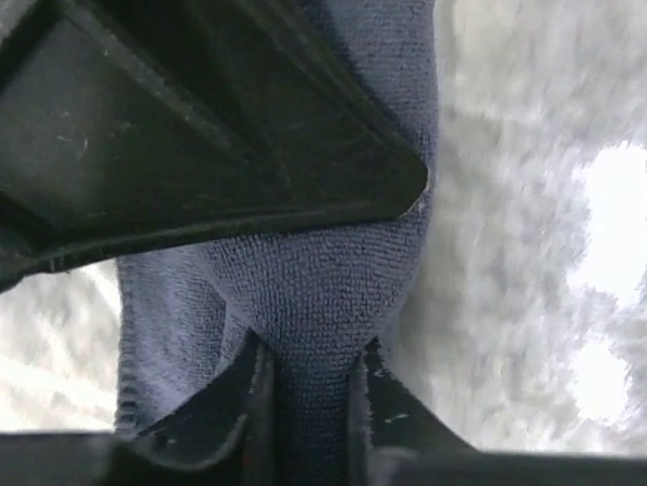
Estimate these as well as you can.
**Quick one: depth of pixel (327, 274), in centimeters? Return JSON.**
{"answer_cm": 12.9}

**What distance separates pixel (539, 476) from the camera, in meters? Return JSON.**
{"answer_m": 0.032}

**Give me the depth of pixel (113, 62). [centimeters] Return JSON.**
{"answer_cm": 9.0}

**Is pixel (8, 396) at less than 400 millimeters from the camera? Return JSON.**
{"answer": true}

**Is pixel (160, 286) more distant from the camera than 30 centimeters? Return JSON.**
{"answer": false}

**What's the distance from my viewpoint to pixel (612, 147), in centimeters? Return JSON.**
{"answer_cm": 14.4}

